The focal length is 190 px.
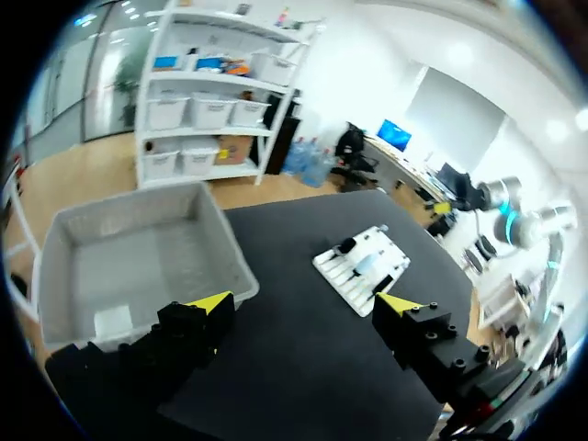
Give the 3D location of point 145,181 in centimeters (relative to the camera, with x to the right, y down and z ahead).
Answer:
(-123.6, -33.7, 112.0)

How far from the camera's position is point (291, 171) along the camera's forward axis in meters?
2.273

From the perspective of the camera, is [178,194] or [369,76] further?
[369,76]

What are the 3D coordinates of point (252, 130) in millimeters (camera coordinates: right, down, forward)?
(-424, -785, 1438)

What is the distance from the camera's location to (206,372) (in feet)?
0.559

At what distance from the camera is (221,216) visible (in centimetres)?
28.2

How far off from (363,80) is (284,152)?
1.617m

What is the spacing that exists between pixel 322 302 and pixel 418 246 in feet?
1.626

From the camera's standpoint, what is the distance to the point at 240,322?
0.246 metres

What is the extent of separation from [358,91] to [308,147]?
1.204m

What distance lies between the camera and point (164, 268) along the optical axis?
9.99 inches

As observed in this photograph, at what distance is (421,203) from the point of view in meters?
1.393

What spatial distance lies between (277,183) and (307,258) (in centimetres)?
177.5

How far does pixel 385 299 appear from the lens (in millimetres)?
95

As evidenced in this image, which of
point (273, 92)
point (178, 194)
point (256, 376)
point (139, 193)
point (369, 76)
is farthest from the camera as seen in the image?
point (369, 76)

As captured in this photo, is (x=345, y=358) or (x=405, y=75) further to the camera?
(x=405, y=75)

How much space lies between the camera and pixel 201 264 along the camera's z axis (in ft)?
0.963

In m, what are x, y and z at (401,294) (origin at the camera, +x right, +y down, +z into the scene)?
(0.243, 0.173, 0.411)

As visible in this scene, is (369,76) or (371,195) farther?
(369,76)

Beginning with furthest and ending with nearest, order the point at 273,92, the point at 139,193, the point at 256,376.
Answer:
the point at 273,92
the point at 139,193
the point at 256,376

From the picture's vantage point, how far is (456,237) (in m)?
2.156

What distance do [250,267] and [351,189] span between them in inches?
87.48

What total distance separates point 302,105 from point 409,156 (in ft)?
5.909
